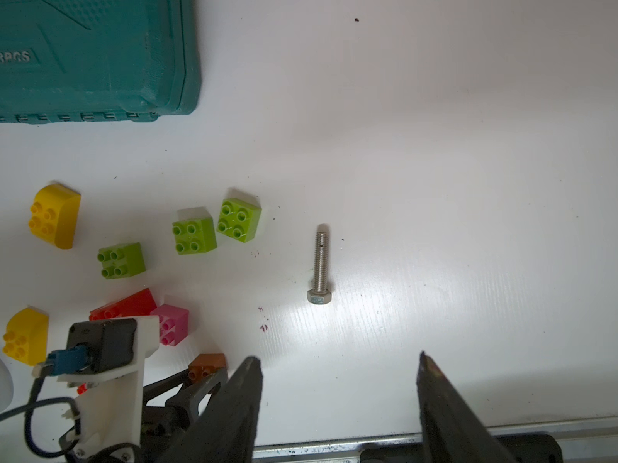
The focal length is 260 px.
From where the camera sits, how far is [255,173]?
26.7 cm

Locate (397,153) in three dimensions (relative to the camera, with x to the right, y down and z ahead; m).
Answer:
(0.084, -0.068, 0.234)

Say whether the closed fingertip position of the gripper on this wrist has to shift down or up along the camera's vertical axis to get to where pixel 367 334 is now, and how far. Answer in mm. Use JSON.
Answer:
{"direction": "down", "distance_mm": 51}

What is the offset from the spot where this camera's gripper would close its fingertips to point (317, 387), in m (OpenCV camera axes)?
(0.000, 0.111, 0.194)

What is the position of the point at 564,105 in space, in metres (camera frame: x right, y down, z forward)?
(0.220, -0.102, 0.198)

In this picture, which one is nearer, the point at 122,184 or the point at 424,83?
the point at 424,83

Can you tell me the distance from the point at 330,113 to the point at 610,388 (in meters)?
0.365

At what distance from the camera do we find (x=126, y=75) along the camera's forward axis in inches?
8.83

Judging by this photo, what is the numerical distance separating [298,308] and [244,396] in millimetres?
196

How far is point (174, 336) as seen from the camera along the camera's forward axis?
296 millimetres

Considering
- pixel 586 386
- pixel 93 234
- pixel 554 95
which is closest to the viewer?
pixel 554 95

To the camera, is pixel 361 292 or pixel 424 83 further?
pixel 361 292

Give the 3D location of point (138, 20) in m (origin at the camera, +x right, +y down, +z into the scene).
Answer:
(-0.131, -0.154, 0.216)

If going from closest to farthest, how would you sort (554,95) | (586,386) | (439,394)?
(439,394), (554,95), (586,386)

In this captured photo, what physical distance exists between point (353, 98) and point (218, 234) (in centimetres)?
18.7

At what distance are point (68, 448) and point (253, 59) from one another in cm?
32.7

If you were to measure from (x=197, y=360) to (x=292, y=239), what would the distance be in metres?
0.169

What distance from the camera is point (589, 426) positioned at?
228 millimetres

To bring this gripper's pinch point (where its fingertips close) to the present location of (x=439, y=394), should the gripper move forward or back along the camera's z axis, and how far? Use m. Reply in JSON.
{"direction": "back", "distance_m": 0.021}

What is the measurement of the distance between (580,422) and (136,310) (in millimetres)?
463

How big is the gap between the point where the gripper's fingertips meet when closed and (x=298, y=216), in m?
0.182

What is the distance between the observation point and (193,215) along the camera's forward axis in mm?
290

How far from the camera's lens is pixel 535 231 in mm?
217

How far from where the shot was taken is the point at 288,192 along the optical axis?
0.263 meters

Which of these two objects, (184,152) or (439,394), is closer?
(439,394)

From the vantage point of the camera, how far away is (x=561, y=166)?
0.205 metres

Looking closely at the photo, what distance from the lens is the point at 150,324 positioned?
0.219 m
